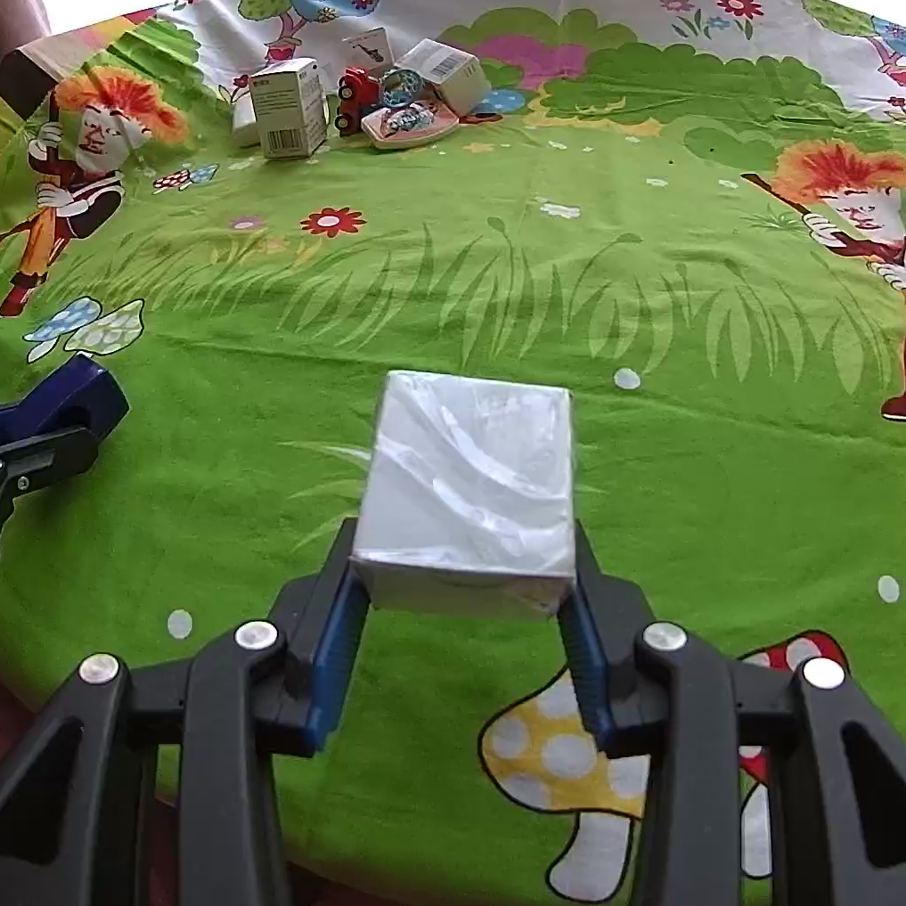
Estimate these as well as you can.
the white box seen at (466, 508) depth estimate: 9.4 cm.
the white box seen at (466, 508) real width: 3.7 cm.
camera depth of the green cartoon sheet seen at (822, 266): 24.0 cm.
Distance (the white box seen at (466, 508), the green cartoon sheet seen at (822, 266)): 25.5 cm.
